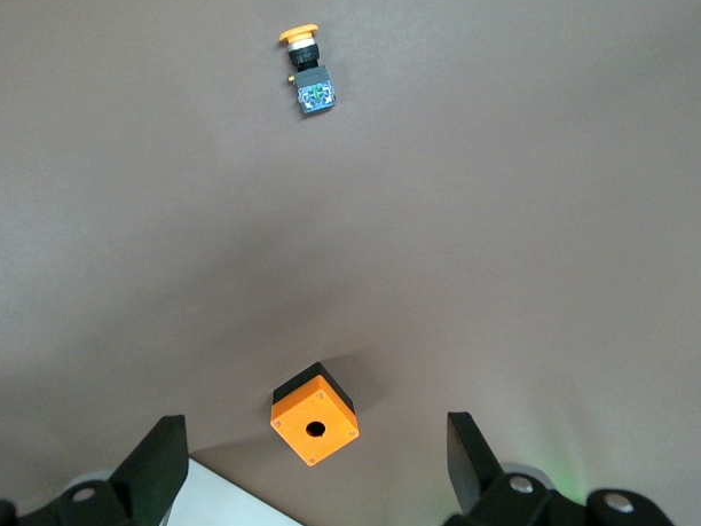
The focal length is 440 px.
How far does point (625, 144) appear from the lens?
506mm

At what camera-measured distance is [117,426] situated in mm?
540

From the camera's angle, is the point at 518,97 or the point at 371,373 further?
the point at 371,373

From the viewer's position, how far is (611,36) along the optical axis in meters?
0.468

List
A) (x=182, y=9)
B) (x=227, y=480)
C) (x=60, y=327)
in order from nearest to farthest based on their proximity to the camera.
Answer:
(x=182, y=9)
(x=60, y=327)
(x=227, y=480)

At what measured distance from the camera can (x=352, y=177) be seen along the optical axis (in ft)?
1.584

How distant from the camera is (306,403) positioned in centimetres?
48.9

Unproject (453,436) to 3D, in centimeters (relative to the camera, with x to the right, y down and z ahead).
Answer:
(3.3, 5.6, 14.3)

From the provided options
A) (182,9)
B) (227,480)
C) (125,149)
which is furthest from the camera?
(227,480)

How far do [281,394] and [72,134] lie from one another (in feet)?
1.181

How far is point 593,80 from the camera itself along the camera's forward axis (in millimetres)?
480

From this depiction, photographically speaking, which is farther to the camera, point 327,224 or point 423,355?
point 423,355

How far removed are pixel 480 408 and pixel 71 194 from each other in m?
0.553

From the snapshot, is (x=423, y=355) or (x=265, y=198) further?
(x=423, y=355)

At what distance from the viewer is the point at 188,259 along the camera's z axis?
49.0 cm

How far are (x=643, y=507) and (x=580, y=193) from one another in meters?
0.489

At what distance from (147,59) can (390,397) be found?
470 mm

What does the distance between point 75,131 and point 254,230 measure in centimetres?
20.3

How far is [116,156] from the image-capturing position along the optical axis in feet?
1.474

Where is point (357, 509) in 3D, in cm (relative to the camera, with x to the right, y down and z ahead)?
(1.0, 34.6, 62.1)

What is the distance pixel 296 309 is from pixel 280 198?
0.132 metres

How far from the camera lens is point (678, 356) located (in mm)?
602

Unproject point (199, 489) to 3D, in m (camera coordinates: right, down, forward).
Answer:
(-0.181, 0.273, 0.528)
